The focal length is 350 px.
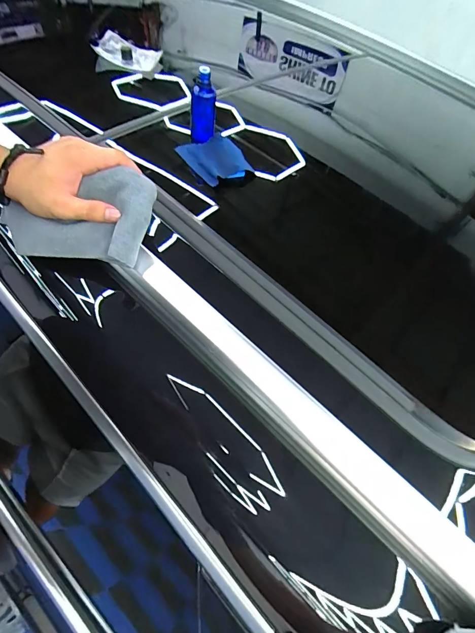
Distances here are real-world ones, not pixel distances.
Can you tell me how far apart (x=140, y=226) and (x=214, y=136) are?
0.27 meters

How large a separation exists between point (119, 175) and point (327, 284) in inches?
76.42

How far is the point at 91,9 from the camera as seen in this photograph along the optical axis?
2.06 metres

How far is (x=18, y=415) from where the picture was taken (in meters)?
0.65

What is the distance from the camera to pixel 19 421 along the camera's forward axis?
2.162ft

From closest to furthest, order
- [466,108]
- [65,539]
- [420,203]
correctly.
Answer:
[65,539], [466,108], [420,203]

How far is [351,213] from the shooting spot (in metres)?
1.66

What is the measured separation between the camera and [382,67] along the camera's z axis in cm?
101.4

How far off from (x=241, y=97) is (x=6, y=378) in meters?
1.16

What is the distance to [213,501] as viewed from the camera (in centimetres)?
37.9

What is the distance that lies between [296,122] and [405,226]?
751mm

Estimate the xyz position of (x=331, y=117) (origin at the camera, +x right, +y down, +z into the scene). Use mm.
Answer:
(336, -714, 1269)

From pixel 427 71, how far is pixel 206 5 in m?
0.86

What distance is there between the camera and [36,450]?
633 millimetres

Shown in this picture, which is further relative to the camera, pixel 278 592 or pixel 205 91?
pixel 205 91

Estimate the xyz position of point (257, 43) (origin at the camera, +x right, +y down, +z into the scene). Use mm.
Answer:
(73, -998, 1293)

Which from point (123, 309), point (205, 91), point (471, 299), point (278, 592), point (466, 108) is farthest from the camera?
point (471, 299)

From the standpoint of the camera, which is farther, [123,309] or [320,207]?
[320,207]

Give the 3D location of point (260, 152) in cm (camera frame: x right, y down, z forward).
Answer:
(9.3, -67.5, 145.2)

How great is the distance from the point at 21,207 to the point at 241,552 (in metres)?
0.44

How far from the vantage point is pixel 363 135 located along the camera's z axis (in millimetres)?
1269

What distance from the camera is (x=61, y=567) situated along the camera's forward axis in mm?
573
